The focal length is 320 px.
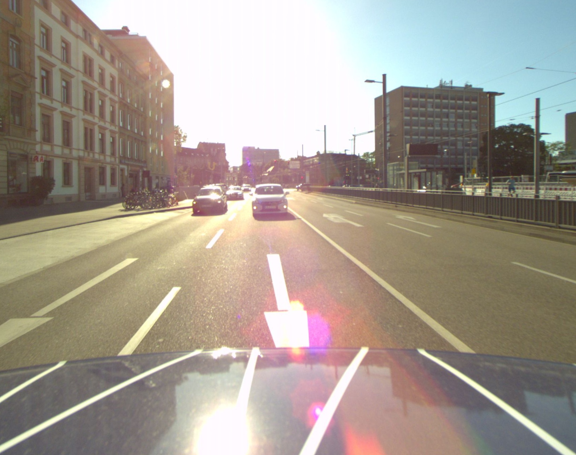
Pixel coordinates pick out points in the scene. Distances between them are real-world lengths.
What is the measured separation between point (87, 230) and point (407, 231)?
442 inches

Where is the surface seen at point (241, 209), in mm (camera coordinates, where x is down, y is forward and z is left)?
(-1154, 20155, 3073)

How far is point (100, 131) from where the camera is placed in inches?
1179

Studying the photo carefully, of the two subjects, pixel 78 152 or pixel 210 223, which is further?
pixel 78 152

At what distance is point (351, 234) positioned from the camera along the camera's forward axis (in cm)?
1036

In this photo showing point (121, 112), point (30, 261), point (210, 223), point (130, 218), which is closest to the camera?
point (30, 261)

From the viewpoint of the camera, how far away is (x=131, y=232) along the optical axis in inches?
440

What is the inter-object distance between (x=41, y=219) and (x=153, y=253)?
415 inches

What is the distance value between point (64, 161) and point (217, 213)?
1622cm

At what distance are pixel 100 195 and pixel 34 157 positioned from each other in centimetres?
1036

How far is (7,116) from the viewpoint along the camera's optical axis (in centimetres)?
1790

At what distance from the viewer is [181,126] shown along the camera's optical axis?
74793 mm

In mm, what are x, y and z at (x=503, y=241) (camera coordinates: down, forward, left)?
(332, 9789, -5914)

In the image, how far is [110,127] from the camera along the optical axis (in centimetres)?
3186

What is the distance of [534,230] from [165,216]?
15.1 m

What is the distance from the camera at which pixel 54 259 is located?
7.21 meters

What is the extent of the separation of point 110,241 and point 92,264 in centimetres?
292

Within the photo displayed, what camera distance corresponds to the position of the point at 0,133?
53.9 feet

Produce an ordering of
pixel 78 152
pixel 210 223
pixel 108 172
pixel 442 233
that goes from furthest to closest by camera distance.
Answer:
pixel 108 172
pixel 78 152
pixel 210 223
pixel 442 233

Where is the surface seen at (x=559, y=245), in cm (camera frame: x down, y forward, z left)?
(39, 924, -692)

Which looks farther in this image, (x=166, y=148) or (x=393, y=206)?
(x=166, y=148)

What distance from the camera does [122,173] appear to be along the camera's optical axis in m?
36.1

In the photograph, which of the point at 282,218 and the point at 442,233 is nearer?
the point at 442,233
